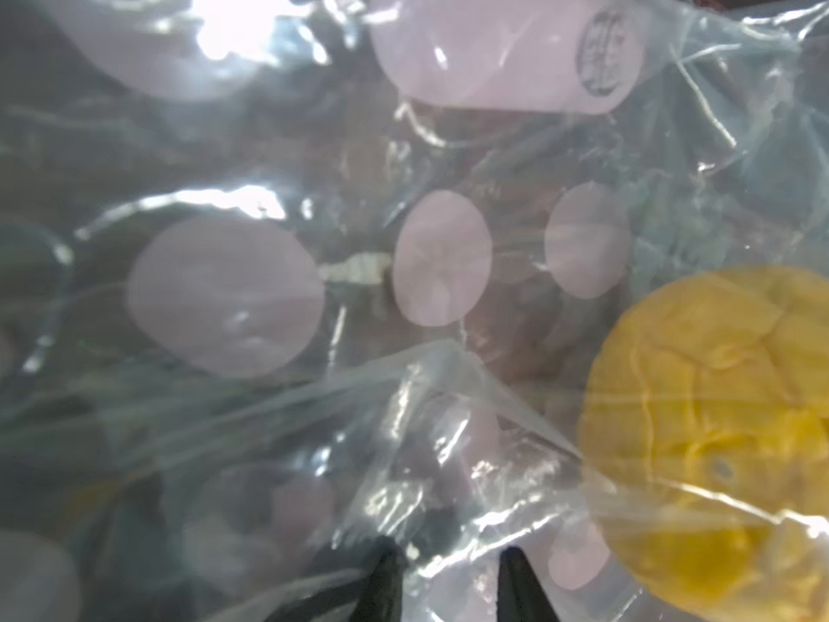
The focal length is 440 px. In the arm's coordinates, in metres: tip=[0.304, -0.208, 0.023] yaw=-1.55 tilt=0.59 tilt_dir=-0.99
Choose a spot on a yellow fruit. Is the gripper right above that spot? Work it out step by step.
Yellow fruit: at (766, 429)
Where the gripper would land: (437, 546)
Offset right in the picture ≈ 0.047 m
Offset up in the picture ≈ 0.032 m
Picture right, in the arm's axes = (cos(yaw), sin(yaw)) = (cos(-1.55), sin(-1.55)) = (0.021, -1.000)
Picture up, in the arm's axes = (-sin(yaw), cos(yaw)) = (1.000, 0.021)
Move = offset right * picture right + offset up * picture up = 0.047 * (0.021, -1.000) + 0.032 * (1.000, 0.021) = (0.033, -0.046) m
Target = tip + move = (0.304, -0.208) + (0.033, -0.046) = (0.337, -0.254) m
Distance to move = sqrt(0.033^2 + (-0.046)^2) = 0.057 m
Lined up (within 0.02 m)? 0.057 >= 0.02, so no
